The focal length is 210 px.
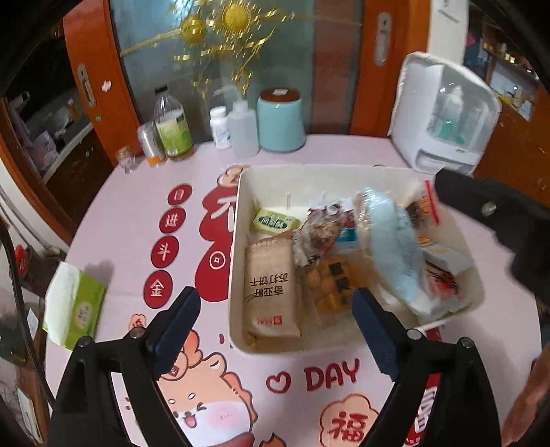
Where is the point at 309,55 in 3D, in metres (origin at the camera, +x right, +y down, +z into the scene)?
(0.087, -0.434, 0.378)

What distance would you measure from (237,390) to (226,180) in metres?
0.376

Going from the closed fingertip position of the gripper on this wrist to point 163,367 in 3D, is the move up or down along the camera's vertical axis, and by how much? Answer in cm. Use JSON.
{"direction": "down", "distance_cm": 1.8}

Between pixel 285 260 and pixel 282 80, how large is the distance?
0.458 m

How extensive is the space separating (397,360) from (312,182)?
290 mm

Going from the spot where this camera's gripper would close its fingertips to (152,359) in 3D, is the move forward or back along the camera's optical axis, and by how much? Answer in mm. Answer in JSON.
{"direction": "back", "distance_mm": 72}

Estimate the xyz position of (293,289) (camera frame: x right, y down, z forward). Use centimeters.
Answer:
(2.2, 6.2, 22.7)

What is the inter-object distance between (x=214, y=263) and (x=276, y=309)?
0.137 m

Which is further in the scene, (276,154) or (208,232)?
(276,154)

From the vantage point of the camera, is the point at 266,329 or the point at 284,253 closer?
the point at 266,329

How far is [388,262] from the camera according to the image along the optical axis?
0.597ft

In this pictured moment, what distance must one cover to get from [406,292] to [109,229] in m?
0.522

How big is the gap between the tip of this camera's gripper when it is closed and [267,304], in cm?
9.8

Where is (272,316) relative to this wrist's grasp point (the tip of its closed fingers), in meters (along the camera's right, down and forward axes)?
(-0.001, 0.053, 0.079)

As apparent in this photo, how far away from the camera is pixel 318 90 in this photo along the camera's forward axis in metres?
0.460

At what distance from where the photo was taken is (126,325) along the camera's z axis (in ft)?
0.804

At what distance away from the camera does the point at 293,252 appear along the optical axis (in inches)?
10.01

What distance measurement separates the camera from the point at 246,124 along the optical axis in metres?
0.405

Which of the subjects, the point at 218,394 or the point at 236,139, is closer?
the point at 218,394

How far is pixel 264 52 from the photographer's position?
0.364 metres

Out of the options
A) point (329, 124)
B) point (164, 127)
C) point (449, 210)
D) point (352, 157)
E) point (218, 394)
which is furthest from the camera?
point (329, 124)

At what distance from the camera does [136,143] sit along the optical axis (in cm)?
48.8

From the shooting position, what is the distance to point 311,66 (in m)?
0.404

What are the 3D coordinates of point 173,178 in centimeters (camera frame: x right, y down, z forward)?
(-23.0, -12.5, 43.8)

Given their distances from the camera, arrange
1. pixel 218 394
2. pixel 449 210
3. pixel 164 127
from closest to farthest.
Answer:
pixel 218 394 < pixel 449 210 < pixel 164 127

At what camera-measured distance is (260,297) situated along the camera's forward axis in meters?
0.226

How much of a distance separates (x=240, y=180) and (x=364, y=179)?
7.72 inches
